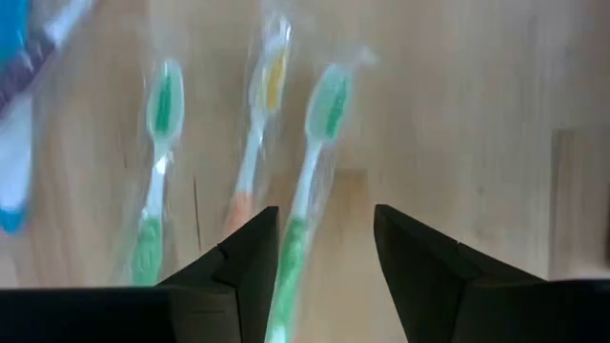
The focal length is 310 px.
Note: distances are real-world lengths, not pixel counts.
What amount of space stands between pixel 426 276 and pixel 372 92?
8.8 cm

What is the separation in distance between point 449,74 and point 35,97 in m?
0.179

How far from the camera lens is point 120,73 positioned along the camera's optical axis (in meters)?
0.132

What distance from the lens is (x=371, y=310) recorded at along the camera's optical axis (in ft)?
0.489

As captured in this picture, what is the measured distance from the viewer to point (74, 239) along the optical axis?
0.456ft

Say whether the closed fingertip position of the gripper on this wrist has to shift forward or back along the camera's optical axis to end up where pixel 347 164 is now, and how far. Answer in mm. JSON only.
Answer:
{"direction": "forward", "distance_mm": 31}

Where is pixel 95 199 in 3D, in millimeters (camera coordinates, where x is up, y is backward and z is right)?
(-14, -137, -92)

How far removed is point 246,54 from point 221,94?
0.80 inches

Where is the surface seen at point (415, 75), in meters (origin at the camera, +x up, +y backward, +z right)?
(0.042, -0.138, 0.050)

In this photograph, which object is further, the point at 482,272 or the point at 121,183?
the point at 121,183

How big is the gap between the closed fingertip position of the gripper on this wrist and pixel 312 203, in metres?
0.033

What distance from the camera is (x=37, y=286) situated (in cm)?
14.2

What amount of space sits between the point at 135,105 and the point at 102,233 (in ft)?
0.197

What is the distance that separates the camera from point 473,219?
146mm

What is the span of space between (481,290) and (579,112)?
0.137 meters

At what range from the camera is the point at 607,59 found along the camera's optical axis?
0.140 m

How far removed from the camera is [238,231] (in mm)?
83

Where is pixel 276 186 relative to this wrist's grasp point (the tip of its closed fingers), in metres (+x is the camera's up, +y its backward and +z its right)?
(0.011, -0.031, -0.022)

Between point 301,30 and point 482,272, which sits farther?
point 301,30

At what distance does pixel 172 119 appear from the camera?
135mm

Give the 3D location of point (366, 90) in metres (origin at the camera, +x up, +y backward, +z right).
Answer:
(0.035, -0.138, 0.028)

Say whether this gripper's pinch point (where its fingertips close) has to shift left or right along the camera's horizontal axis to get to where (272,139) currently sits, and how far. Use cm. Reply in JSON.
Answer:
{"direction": "left", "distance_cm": 2.4}

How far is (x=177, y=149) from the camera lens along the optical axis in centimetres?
13.6

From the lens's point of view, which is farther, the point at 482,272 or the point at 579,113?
the point at 579,113

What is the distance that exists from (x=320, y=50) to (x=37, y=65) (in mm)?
119
